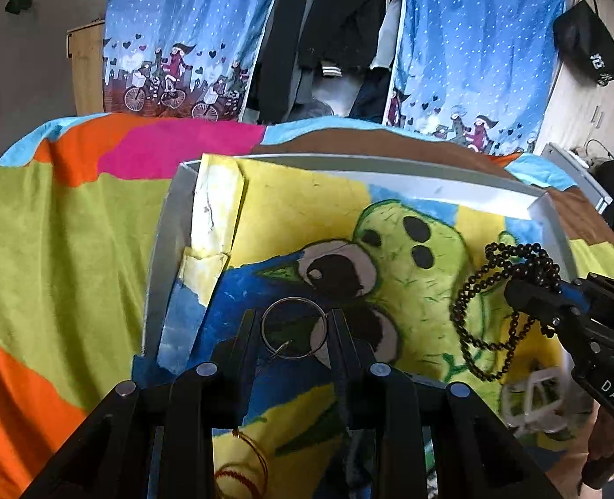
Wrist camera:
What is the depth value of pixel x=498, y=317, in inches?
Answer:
Roughly 6.7 inches
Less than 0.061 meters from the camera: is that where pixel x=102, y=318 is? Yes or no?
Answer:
No
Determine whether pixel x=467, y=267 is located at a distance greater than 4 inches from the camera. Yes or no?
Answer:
Yes
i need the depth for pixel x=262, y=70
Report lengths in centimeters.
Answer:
Roughly 72.0 centimeters
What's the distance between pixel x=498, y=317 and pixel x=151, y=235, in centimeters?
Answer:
Roughly 28.1 centimeters
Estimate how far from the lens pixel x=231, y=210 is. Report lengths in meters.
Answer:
Roughly 0.159 meters
